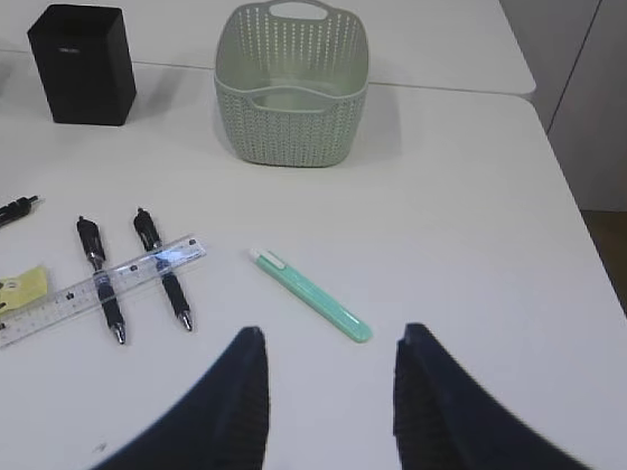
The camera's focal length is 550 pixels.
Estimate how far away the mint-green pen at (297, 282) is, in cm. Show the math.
Physical span ≈ 12.5 cm
Edges: (254, 249), (369, 339)
Span in pixels = √((369 - 254)² + (339 - 249)²) = 146 px
Depth = focal length × physical span / span in pixels = 550 × 12.5 / 146 = 47.1 cm
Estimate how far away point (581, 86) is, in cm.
139.6
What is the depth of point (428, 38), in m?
0.819
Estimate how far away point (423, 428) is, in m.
0.094
